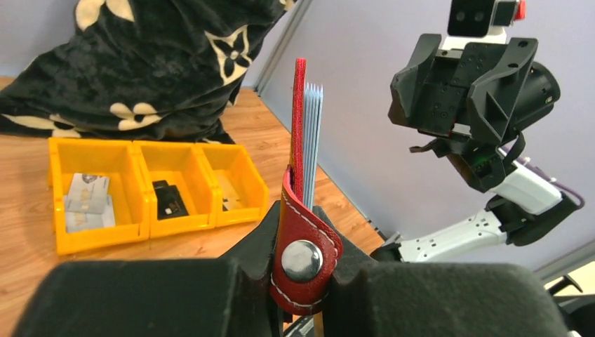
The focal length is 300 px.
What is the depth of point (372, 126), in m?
0.940
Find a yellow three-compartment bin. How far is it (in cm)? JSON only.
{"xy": [211, 172], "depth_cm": 59.9}
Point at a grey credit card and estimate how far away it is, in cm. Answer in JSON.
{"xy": [88, 192], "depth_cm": 51.4}
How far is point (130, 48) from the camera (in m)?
0.537
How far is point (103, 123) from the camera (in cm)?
57.9
